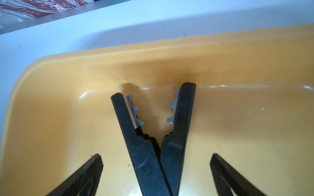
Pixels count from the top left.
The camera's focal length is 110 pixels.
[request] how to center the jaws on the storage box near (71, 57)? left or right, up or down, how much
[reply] 8.2 centimeters to the left, 7.2 centimeters up.
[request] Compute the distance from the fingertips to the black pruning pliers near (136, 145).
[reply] 3.8 centimeters.
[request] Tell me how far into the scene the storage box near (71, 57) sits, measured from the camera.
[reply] 10.5 centimeters.
